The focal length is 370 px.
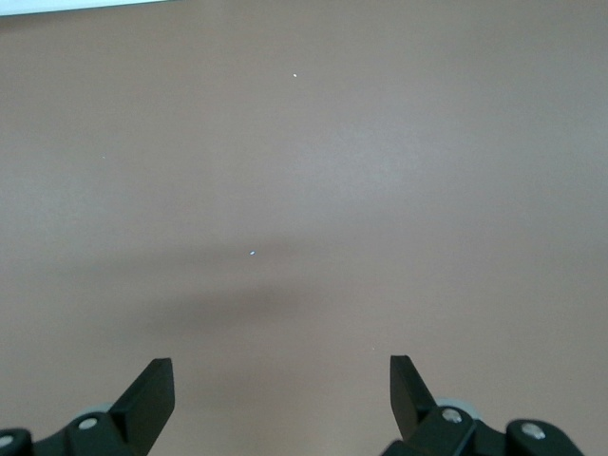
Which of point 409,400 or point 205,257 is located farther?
point 205,257

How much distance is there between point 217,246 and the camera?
620 mm

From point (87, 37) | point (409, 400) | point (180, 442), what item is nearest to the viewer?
point (409, 400)

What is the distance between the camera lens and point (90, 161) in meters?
0.61

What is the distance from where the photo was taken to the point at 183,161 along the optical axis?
0.61 m

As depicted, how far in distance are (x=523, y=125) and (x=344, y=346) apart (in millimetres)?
477

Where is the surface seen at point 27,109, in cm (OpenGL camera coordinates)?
(-46.0, 19.7, -59.9)

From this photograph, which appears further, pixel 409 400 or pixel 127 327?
pixel 127 327

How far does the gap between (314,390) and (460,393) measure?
0.841ft

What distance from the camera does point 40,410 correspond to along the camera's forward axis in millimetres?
641

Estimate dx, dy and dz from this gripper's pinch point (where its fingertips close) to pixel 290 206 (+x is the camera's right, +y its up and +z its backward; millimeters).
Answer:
(-16, 98, -451)

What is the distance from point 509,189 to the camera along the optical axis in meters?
0.61

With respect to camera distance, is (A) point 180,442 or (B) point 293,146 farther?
(A) point 180,442

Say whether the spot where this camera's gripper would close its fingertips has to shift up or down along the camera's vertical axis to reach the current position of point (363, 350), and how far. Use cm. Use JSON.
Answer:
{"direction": "down", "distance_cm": 14.9}

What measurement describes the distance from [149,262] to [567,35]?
785mm

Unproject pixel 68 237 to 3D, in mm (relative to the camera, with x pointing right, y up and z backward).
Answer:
(-402, -14, -616)

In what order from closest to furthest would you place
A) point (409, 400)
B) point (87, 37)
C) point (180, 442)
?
point (409, 400), point (87, 37), point (180, 442)

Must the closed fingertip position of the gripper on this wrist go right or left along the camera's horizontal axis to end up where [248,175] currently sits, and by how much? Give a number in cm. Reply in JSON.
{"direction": "left", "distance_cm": 8.5}

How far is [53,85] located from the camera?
59.7cm

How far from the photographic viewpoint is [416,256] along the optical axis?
0.62 m

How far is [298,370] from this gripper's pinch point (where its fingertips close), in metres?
0.51

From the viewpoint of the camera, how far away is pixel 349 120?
60.3 cm

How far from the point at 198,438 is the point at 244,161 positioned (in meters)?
0.49

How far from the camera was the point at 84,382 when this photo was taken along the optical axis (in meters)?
0.64

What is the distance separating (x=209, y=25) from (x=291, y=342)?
1.783 ft

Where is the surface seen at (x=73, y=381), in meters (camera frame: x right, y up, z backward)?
(-0.408, -0.266, -0.637)

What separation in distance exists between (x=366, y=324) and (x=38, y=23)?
731 mm
